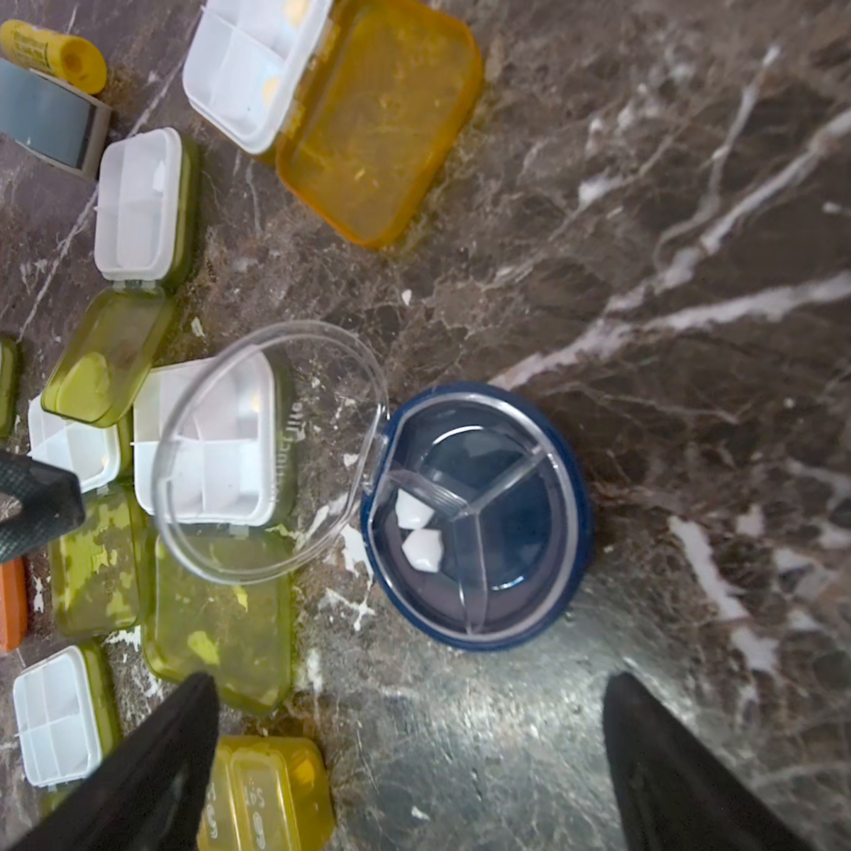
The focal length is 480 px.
The planar move that aligns the end effector with the open trays near (137, 206) is thirteen centimetres left and seven centimetres up.
The planar move that aligns the end effector with the small yellow box near (268, 796) is five centimetres left and ten centimetres down.
Lining my fingers up with the round pillbox near (496, 530) takes a sideways move of three centimetres right.
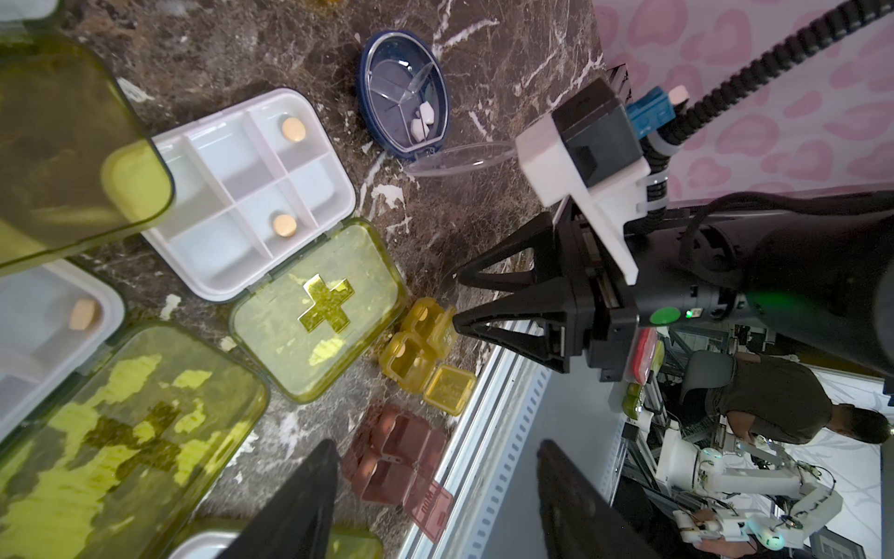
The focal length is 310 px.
The planar move that aligns the end effector with the white tray near (247, 194) is nine centimetres left and six centimetres up.
